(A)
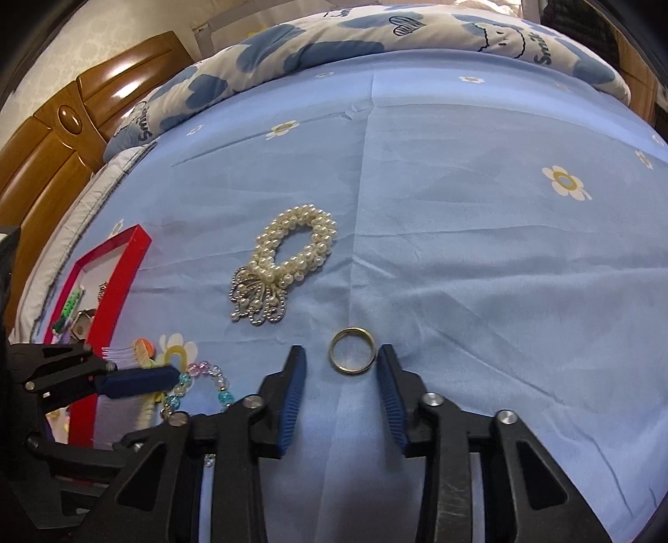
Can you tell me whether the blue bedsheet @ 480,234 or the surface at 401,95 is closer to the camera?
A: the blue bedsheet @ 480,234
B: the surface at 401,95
A
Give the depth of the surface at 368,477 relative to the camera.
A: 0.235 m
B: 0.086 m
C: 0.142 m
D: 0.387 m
B
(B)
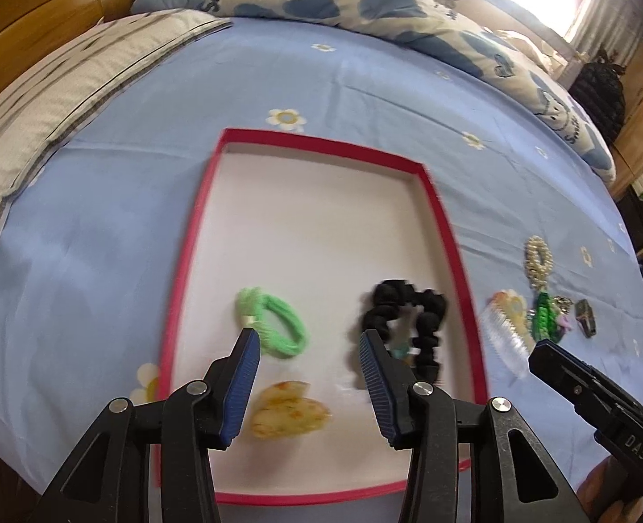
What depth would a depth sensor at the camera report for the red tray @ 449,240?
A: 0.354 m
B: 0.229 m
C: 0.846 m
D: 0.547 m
B
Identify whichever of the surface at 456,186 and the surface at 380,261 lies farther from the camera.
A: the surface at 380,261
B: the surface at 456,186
B
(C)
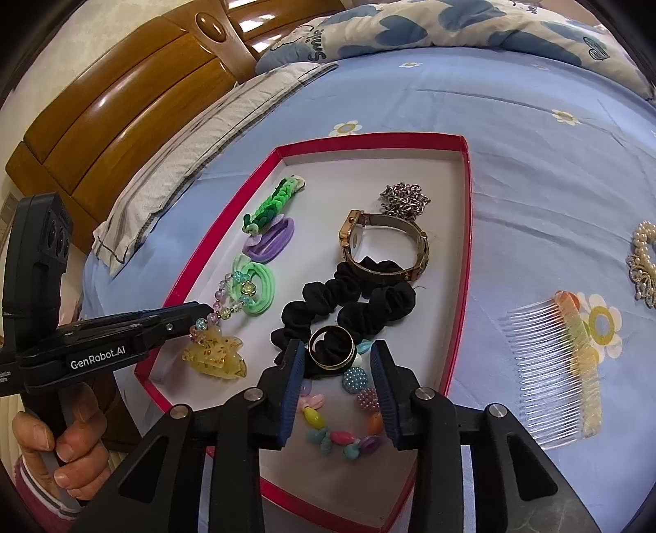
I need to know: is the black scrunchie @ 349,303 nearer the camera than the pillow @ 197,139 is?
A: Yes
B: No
A
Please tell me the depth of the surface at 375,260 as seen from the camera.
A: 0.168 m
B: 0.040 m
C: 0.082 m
A
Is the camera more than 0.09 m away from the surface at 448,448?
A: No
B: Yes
A
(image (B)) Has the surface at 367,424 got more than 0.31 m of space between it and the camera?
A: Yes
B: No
B
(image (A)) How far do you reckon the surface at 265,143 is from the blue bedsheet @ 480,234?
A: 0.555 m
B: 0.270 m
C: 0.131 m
B
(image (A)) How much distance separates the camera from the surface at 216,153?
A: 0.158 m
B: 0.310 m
B
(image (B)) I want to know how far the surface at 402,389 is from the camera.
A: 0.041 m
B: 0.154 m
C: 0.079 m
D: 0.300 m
C
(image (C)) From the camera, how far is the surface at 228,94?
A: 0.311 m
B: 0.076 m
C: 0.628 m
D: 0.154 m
C
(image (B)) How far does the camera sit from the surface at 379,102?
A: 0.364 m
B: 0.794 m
A
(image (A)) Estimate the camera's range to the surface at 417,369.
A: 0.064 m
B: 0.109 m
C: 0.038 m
B
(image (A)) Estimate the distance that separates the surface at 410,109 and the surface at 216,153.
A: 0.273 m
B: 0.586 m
A
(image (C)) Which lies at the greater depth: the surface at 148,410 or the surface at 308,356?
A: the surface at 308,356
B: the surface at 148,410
B
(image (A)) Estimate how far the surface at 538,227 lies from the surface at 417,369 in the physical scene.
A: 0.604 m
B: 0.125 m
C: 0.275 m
B
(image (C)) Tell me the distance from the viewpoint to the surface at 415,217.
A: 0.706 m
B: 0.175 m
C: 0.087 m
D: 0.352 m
B
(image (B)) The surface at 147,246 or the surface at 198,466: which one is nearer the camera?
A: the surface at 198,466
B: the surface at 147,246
A
